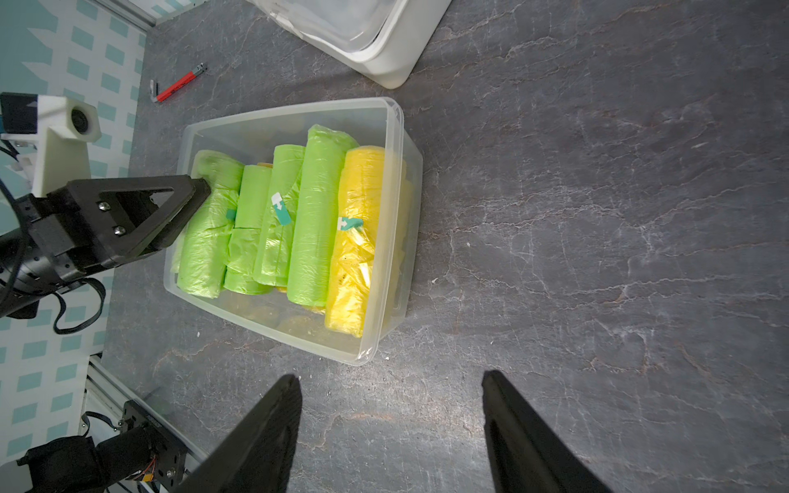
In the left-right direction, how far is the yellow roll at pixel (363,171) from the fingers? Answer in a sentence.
For the fingers to line up with the yellow roll at pixel (363,171), the hand should shift 2.2 centimetres to the left.

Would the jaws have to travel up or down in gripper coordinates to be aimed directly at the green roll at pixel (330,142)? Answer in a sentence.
In the gripper's frame, the vertical direction toward the green roll at pixel (330,142) is up.

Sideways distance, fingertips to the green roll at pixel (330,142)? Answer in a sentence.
For the fingers to line up with the green roll at pixel (330,142), the hand should shift 5.2 centimetres to the left.

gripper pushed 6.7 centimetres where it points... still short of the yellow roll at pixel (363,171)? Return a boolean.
True

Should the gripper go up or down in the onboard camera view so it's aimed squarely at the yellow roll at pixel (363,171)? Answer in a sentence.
Per the wrist feed, pointing the jaws at the yellow roll at pixel (363,171) needs a move up.

